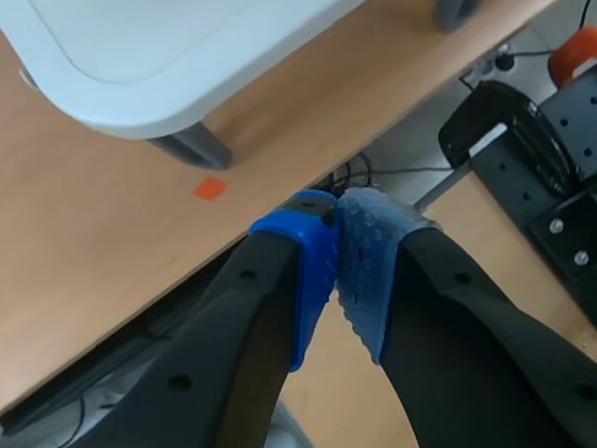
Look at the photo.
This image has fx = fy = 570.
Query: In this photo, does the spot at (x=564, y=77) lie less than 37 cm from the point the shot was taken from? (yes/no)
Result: no
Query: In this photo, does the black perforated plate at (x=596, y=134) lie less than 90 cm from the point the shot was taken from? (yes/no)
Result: yes
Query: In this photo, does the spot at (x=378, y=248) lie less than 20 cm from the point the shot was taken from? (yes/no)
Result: yes
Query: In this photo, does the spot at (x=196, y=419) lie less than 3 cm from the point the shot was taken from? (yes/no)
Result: no
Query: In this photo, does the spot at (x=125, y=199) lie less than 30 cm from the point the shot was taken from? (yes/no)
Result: no
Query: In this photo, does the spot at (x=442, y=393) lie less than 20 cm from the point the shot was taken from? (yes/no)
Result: yes
